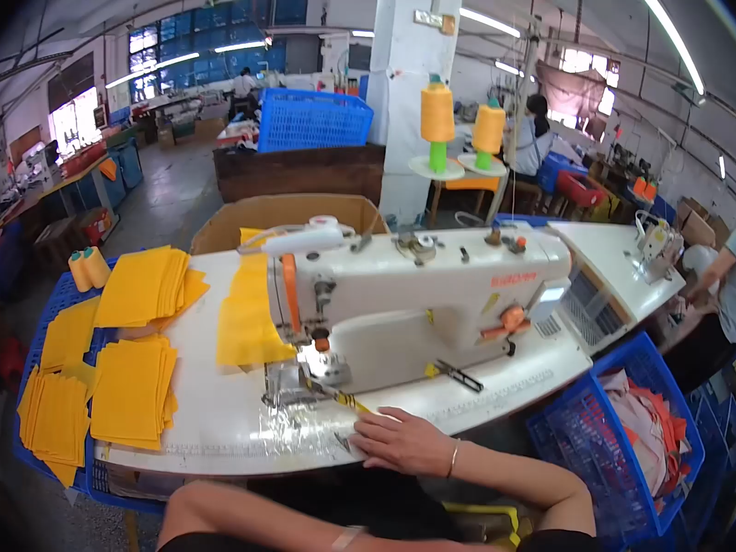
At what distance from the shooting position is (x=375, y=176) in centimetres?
157.6

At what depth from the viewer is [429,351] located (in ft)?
1.634

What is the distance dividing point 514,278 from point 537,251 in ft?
0.230

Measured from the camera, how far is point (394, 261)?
0.345m

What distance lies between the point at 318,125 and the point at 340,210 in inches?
21.99

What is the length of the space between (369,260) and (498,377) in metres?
0.347

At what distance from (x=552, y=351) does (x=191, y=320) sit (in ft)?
2.533

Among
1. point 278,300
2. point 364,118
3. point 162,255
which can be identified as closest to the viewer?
point 278,300

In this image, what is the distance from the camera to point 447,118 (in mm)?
473

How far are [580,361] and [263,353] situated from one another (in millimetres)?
670

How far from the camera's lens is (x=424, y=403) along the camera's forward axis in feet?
1.405

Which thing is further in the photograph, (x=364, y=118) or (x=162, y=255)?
(x=364, y=118)

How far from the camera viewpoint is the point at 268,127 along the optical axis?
1.239 m

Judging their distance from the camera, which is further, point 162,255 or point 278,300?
point 162,255

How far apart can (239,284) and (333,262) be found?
1.092ft

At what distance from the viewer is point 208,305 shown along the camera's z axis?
1.746 ft

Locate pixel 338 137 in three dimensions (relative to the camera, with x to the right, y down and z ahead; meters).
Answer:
(-0.162, -0.745, 1.396)

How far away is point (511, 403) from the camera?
0.426 meters

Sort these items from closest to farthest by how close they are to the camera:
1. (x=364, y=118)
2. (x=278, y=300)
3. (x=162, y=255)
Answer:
(x=278, y=300)
(x=162, y=255)
(x=364, y=118)

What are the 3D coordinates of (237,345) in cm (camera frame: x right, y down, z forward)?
(-24.0, 12.7, 46.9)

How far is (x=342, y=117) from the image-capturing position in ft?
4.280

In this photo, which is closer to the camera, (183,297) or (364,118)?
(183,297)

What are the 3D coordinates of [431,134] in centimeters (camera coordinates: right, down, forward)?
(12.5, -28.0, 50.2)
